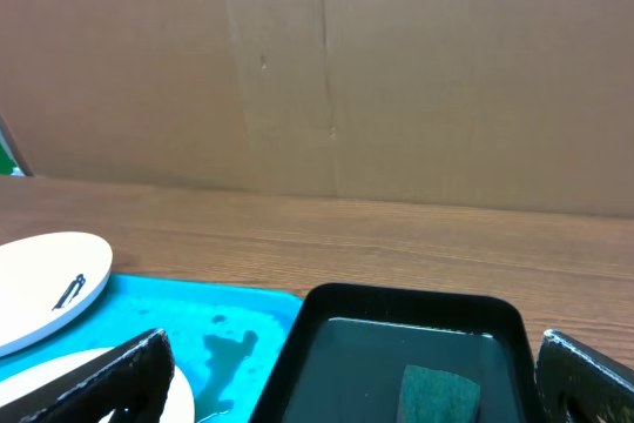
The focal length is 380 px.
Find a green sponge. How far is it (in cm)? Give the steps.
Pixel: (440, 397)
Edge pixels: (400, 394), (479, 394)
Size in the image = 479 - 400 = 79 px
True size ≈ 5.5 cm
Depth = focal length * true size / size in the image = 380 * 5.5 / 79 = 26.5 cm
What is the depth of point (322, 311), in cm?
36.5
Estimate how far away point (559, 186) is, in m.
0.560
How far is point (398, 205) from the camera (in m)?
0.629
